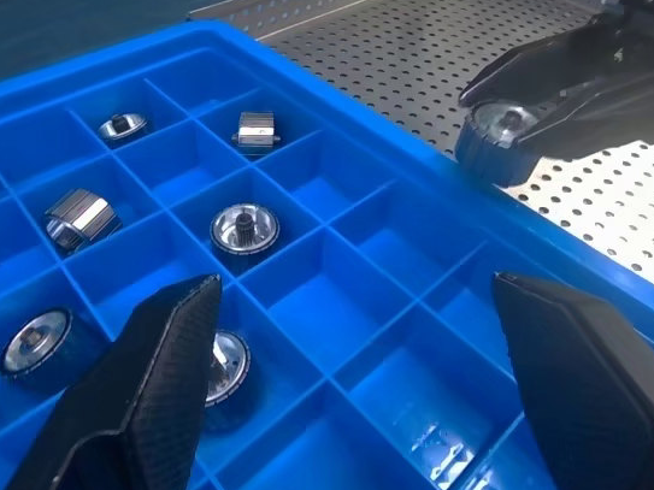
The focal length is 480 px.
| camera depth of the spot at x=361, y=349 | 18 centimetres |
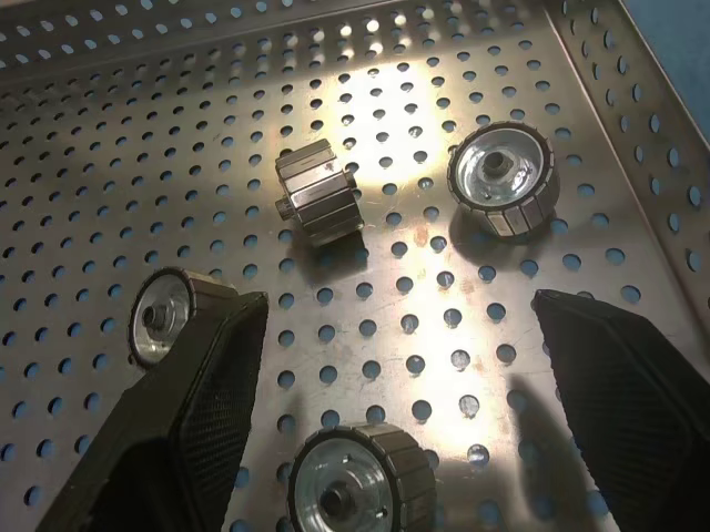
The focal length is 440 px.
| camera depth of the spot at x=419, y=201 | 17 centimetres |
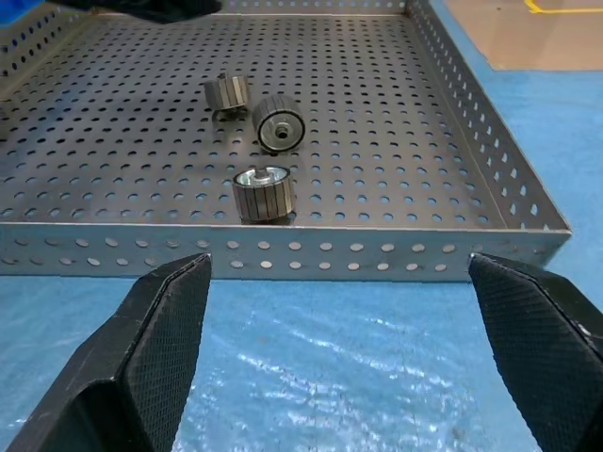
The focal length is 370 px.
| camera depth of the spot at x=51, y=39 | 38 centimetres |
